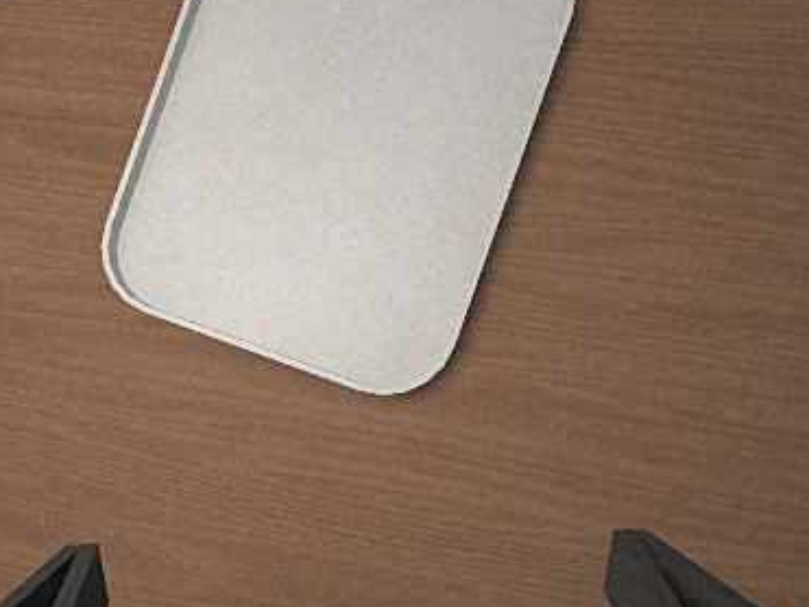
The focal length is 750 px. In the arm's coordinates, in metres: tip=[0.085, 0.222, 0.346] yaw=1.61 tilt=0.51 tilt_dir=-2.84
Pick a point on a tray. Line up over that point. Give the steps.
Tray: at (339, 143)
Spot straight below the gripper: (407, 417)
Offset right in the image ≈ -0.028 m
Offset up in the image ≈ 0.136 m
Image right, in the arm's axes = (cos(yaw), sin(yaw)) = (cos(1.61), sin(1.61)) = (-0.039, 0.999)
Image up, in the arm's axes = (-sin(yaw), cos(yaw)) = (-0.999, -0.039)
Move = offset right × image right + offset up × image up = -0.028 × (-0.039, 0.999) + 0.136 × (-0.999, -0.039) = (-0.135, -0.033) m
Goal = tip + move = (0.085, 0.222) + (-0.135, -0.033) = (-0.050, 0.189) m
Length of the move = √((-0.135)² + (-0.033)²) = 0.139 m
Lined up already (within 0.02 m)? 0.139 ≥ 0.02, so no
